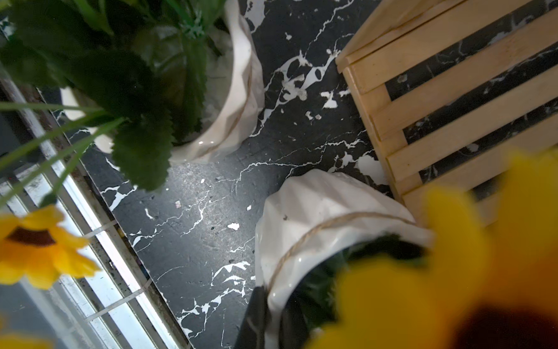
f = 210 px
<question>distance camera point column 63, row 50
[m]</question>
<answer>Close to 0.074 m.</answer>
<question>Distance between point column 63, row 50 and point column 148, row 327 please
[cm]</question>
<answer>Estimated: 21.4 cm.</answer>
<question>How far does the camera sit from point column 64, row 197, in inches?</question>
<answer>Roughly 6.8 in from the viewpoint.</answer>
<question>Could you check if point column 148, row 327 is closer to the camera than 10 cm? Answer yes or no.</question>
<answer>no</answer>
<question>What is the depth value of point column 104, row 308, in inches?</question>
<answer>About 7.4 in from the camera.</answer>
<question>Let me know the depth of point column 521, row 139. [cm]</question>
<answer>The depth is 15.6 cm.</answer>
